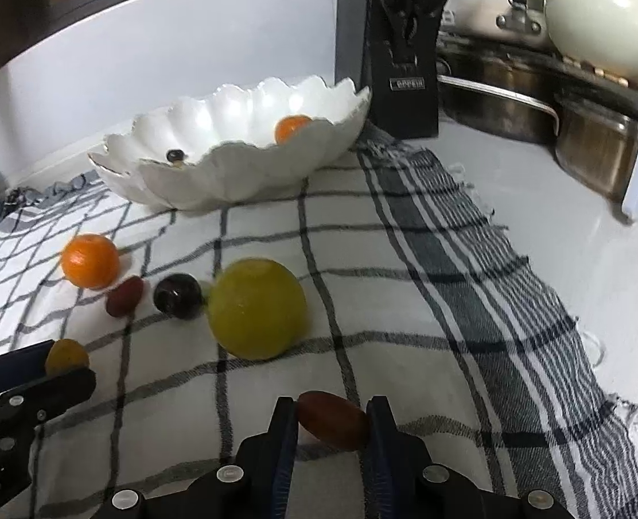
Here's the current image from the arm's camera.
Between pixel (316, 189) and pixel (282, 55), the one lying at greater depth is pixel (282, 55).
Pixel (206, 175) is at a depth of 23.6 cm.
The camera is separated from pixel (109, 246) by 22.7 cm.
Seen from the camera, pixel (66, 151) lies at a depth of 44.1 cm.
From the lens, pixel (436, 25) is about 31.0 cm away.
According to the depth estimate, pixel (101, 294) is 22.4 cm from the camera.
